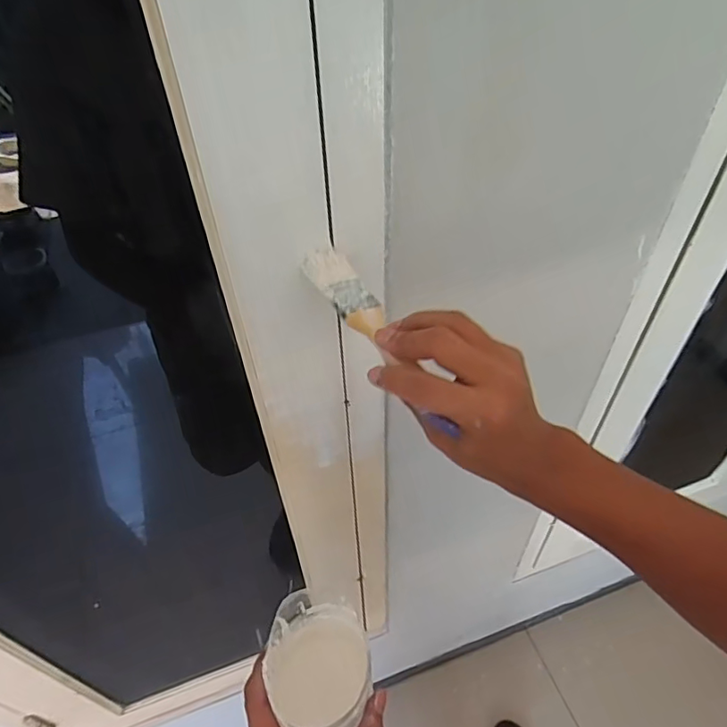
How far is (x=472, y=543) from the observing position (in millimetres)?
1400

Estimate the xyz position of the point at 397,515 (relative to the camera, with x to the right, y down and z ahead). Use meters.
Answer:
(0.090, 0.398, 1.404)

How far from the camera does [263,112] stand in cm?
32.6

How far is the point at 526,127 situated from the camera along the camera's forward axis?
519 mm

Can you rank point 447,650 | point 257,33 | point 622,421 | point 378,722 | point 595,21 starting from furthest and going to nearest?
1. point 447,650
2. point 622,421
3. point 595,21
4. point 378,722
5. point 257,33

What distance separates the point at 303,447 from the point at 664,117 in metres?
0.461

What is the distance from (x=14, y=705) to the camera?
0.806 meters

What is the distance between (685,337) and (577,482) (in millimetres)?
446

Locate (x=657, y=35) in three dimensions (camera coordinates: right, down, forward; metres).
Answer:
(0.244, -0.272, 0.446)

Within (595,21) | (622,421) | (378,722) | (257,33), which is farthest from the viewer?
(622,421)

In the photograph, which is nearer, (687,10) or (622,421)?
(687,10)

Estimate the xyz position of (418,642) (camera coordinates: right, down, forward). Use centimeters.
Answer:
(13.9, 70.4, 135.7)

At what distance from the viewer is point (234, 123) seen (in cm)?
32.5

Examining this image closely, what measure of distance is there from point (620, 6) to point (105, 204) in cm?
78.6

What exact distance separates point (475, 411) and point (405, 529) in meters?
1.149

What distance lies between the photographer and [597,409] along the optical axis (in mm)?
758

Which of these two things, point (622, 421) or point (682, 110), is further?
point (622, 421)

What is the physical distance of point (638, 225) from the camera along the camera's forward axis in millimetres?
534

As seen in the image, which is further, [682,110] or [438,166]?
[438,166]

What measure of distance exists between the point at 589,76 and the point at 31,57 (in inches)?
29.75

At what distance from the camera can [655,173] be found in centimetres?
49.9

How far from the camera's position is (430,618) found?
4.498 feet

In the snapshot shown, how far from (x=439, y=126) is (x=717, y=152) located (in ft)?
0.830
